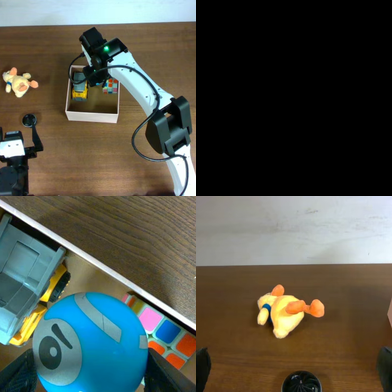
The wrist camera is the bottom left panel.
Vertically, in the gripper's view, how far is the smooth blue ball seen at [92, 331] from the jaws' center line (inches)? Up by 1 inch
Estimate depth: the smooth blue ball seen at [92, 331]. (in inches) About 3 inches
